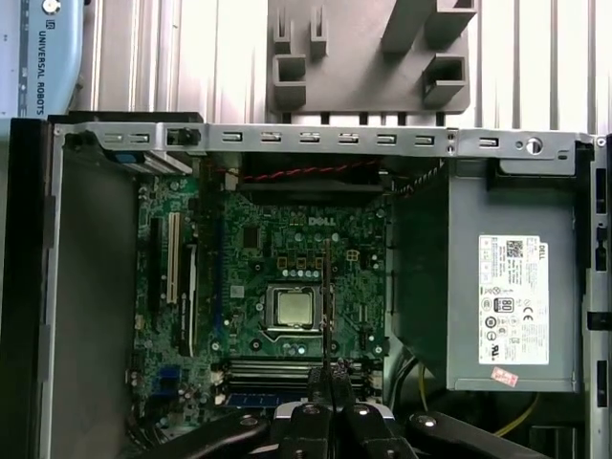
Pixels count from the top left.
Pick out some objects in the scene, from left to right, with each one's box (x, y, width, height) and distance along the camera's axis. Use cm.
- green motherboard: [131, 177, 256, 249], 37.1 cm
- gray plastic holder tray: [268, 0, 208, 113], 38.5 cm
- gray power supply: [396, 160, 184, 232], 22.8 cm

